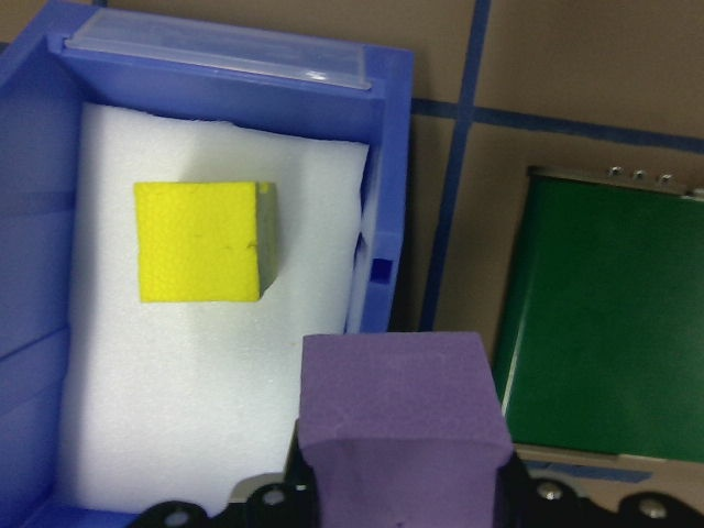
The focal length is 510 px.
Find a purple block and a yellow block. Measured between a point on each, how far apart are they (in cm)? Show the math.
Purple block: pixel (404, 439), depth ≈ 12.5 cm
Yellow block: pixel (206, 233), depth ≈ 24.8 cm
Difference across the image ≈ 10.3 cm
Depth difference = 24.8 − 12.5 = 12.3 cm
Distance = √(difference across the image² + depth difference²) = √(10.3² + 12.3²) = 16.0 cm
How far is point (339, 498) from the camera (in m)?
0.131
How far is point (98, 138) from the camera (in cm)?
29.9
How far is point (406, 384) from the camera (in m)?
0.137
